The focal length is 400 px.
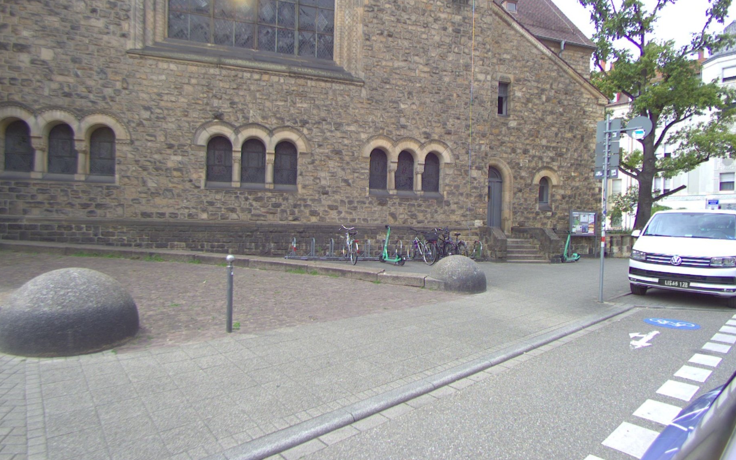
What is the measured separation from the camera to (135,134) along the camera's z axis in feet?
38.1

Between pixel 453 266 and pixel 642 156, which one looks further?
pixel 642 156

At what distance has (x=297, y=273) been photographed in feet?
30.4

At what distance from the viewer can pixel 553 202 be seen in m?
17.4

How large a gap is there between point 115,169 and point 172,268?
4848mm

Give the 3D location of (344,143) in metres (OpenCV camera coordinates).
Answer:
(-0.78, -2.79, 13.44)

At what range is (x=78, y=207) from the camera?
1123 centimetres

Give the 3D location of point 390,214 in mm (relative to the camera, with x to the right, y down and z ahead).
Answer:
(792, -536, 13987)

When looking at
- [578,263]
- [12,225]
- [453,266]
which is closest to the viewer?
[453,266]

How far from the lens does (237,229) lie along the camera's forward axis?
1241cm

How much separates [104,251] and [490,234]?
11.8 m

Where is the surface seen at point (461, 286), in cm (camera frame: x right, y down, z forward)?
(197, 115, 852)

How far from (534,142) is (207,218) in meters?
13.1

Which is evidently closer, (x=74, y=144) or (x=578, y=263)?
(x=74, y=144)

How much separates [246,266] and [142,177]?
4.86m

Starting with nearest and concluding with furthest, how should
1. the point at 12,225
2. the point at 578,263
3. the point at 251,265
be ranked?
the point at 251,265 → the point at 12,225 → the point at 578,263

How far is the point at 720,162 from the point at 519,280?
149 ft

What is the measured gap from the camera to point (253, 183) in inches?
508

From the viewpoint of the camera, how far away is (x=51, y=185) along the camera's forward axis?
11.0 m

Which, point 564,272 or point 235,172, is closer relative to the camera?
point 564,272

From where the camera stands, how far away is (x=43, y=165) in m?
11.1

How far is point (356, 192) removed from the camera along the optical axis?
13.6 metres

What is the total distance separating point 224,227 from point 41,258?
4569 millimetres
